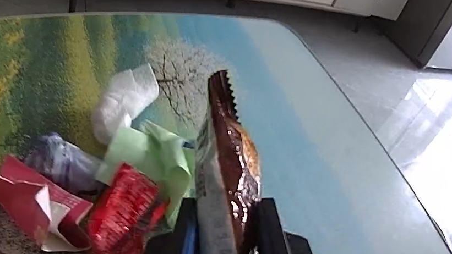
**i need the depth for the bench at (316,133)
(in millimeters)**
328 millimeters

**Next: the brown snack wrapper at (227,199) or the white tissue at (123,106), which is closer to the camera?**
the brown snack wrapper

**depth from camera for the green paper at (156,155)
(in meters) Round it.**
0.22 meters

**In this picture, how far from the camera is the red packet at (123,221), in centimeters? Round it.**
17 centimeters

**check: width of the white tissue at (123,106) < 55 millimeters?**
yes

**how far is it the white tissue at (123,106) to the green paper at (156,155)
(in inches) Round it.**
2 inches

